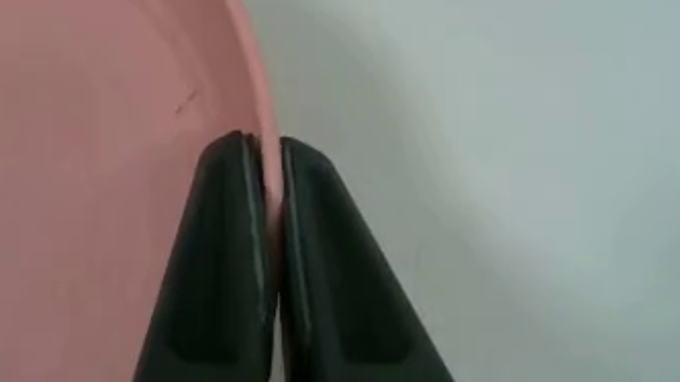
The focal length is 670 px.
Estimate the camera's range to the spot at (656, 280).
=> 194 millimeters.
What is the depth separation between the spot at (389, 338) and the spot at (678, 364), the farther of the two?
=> 104 millimeters.
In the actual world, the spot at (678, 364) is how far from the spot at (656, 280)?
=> 21 millimeters.
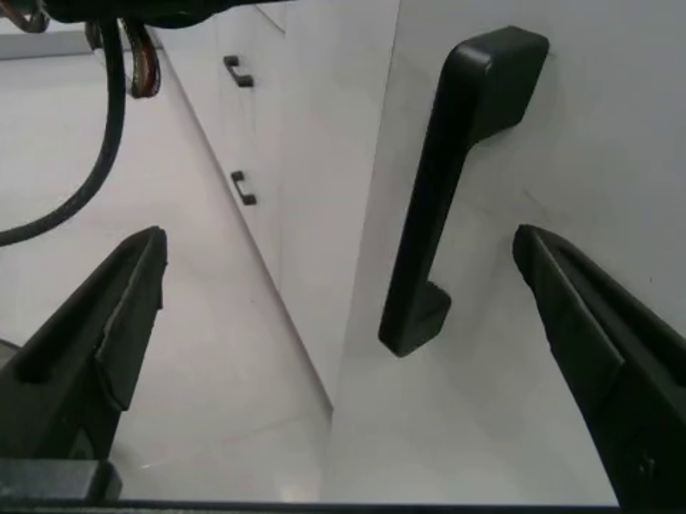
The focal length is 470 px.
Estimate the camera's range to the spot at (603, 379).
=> 89 millimeters.
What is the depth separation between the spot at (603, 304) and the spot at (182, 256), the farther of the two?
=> 932 millimeters.
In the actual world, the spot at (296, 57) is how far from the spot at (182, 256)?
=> 633 millimeters.
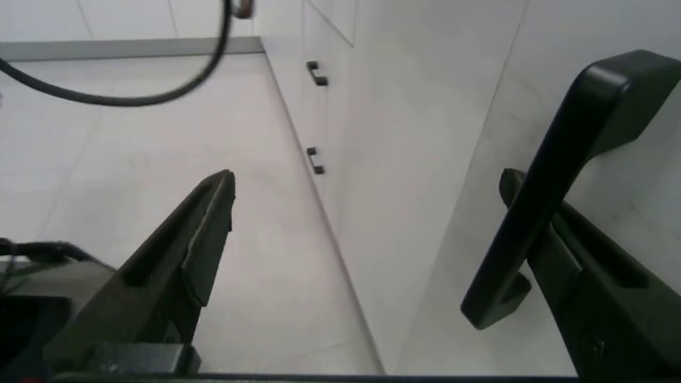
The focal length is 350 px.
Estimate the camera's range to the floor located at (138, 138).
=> 1295 millimeters.
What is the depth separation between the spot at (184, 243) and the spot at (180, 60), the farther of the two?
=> 1794 millimeters.
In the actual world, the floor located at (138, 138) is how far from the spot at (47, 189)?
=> 340 millimeters.
